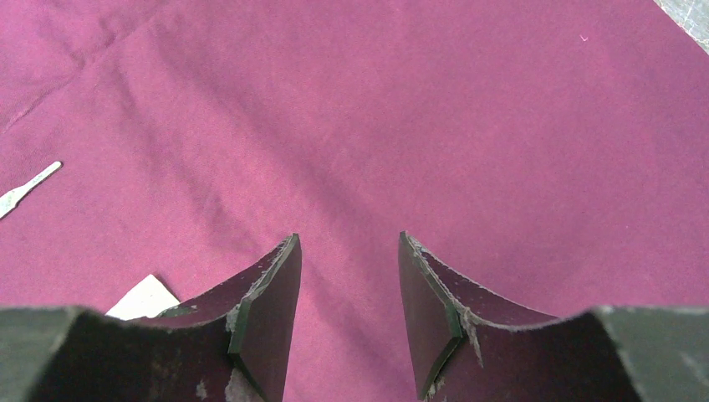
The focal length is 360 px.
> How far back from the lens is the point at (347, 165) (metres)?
0.226 meters.
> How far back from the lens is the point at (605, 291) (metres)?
0.228 meters.
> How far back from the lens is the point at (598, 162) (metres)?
0.239 meters.
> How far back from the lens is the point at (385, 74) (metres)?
0.236 meters.
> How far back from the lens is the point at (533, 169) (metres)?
0.235 meters.
